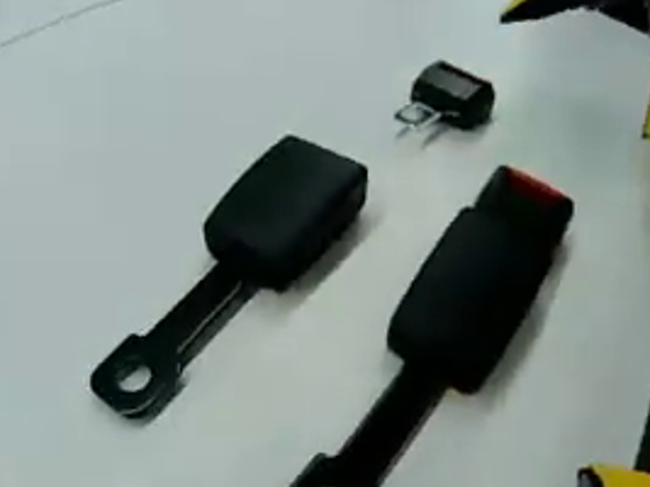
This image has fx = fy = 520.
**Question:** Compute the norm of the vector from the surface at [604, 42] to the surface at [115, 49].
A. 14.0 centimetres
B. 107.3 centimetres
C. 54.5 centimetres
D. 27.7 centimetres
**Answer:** C

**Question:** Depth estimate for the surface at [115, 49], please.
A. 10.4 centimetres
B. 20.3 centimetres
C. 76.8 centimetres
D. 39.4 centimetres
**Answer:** D

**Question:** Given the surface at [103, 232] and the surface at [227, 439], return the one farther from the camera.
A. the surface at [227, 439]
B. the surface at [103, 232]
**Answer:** B

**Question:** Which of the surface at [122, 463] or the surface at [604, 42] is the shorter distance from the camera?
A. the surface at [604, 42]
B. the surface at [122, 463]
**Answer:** B

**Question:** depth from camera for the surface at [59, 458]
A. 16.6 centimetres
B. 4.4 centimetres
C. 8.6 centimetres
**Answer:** A

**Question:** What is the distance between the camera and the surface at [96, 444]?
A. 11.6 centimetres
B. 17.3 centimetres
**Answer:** B

